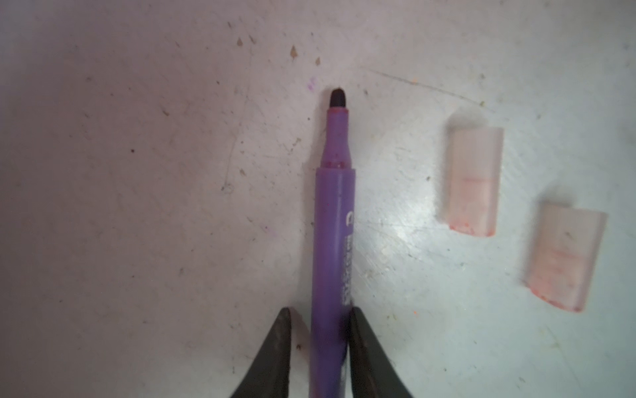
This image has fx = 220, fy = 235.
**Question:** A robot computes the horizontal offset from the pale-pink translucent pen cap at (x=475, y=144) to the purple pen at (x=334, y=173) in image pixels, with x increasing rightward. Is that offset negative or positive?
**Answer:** Negative.

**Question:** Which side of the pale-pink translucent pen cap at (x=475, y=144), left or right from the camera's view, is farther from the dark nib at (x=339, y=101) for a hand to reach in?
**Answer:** Right.

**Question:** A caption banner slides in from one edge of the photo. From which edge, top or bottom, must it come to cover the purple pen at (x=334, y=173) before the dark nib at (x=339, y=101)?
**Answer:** Bottom.

